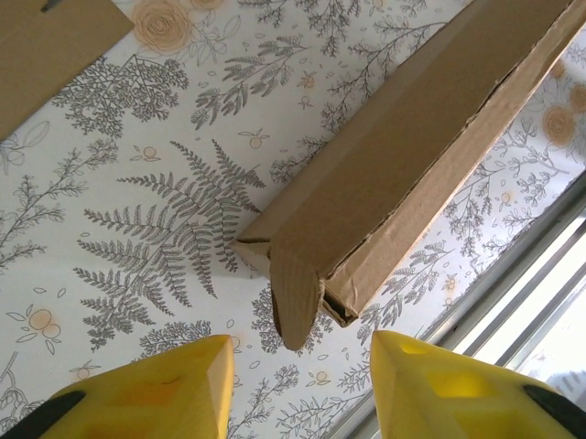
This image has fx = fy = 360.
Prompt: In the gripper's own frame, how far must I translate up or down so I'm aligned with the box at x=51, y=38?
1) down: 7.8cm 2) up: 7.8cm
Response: 2

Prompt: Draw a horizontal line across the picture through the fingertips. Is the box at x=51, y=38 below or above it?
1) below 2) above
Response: 2

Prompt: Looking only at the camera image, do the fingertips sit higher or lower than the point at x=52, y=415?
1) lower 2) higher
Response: 2

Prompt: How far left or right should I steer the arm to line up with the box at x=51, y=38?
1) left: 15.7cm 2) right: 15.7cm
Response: 1

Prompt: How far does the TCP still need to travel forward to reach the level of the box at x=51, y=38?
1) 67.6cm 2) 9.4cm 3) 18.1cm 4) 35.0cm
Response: 3

